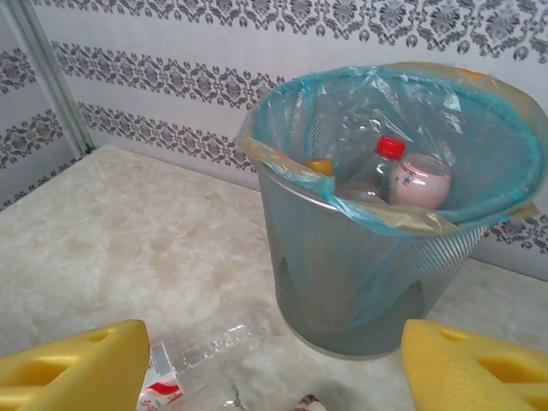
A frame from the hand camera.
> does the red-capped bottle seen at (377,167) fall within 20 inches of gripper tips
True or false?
True.
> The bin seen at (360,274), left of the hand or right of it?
Right.
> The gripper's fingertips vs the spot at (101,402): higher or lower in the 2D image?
Higher.
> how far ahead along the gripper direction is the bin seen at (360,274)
About 17.6 centimetres.
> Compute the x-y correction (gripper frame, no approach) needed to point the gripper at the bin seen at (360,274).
Right by 7.7 centimetres and down by 11.1 centimetres.
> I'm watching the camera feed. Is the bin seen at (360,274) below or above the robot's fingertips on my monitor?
Above.
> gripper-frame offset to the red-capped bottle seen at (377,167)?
Right by 11.9 centimetres, down by 5.3 centimetres and forward by 30.1 centimetres.
